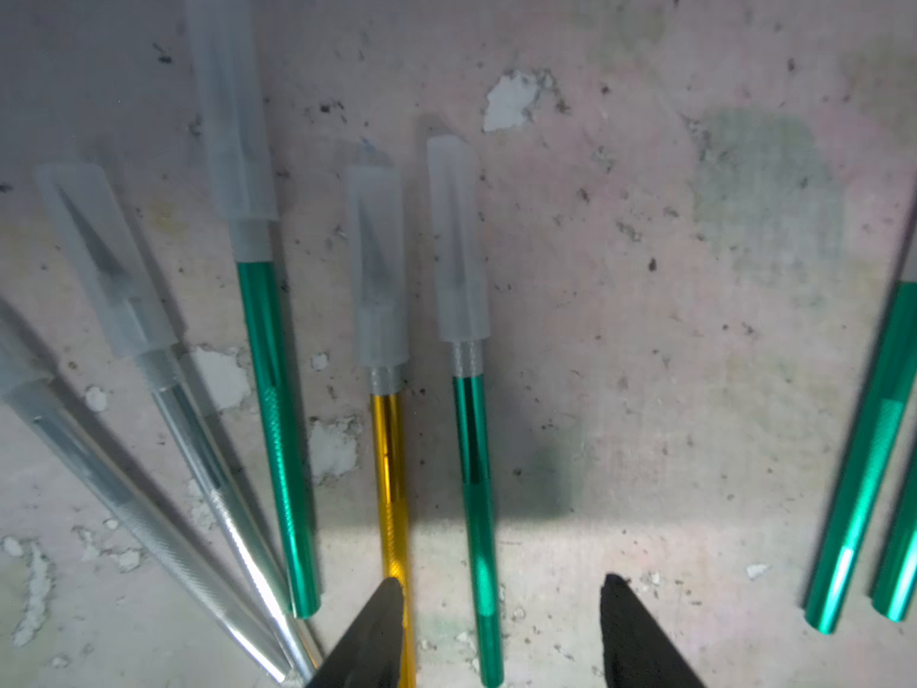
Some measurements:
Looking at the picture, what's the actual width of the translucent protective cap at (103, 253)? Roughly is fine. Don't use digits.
fifteen millimetres
